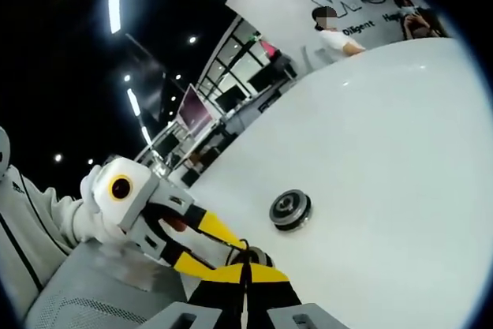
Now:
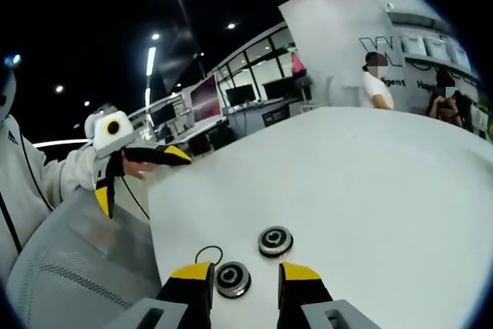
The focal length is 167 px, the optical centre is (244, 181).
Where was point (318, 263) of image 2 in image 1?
[347, 216]
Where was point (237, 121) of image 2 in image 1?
[234, 123]
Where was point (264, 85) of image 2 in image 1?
[249, 81]
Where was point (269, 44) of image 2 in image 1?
[236, 42]
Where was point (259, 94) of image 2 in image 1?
[247, 91]
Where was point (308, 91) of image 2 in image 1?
[291, 68]
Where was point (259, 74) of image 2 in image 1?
[240, 73]
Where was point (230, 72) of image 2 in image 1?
[213, 82]
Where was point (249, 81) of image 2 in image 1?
[233, 83]
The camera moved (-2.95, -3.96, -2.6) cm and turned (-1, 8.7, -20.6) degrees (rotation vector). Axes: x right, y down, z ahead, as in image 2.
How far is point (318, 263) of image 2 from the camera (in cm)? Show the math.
In image 1: (347, 216)
Lens distortion: too large to triangulate
Depth ≈ 15.9 cm
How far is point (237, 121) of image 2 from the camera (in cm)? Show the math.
In image 1: (234, 123)
Lens distortion: small
Corrected for the turn = (234, 123) rotated by (1, -8.7, 20.6) degrees = (231, 115)
Disparity in x = 231 - 237 = -6 px, too small to triangulate
Depth ≈ 227.7 cm
